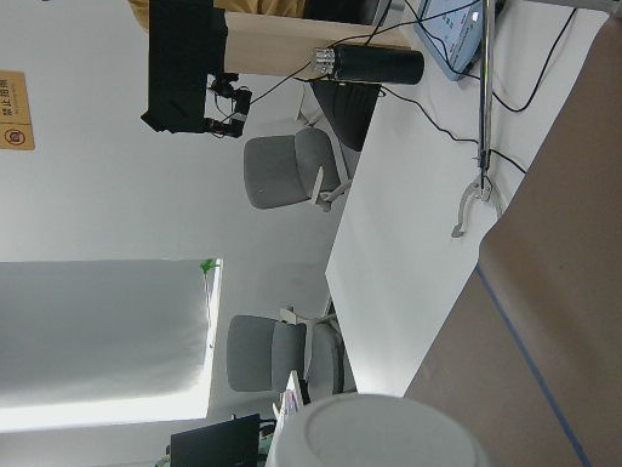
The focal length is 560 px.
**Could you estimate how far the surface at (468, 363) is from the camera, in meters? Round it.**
~0.80 m

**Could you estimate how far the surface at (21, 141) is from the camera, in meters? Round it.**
~2.60 m

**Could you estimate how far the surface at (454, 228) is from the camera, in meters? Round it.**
~1.00 m

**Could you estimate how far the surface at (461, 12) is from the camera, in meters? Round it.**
~0.94 m

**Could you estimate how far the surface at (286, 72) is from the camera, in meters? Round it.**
~1.19 m

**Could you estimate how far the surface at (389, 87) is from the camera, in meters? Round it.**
~1.29 m

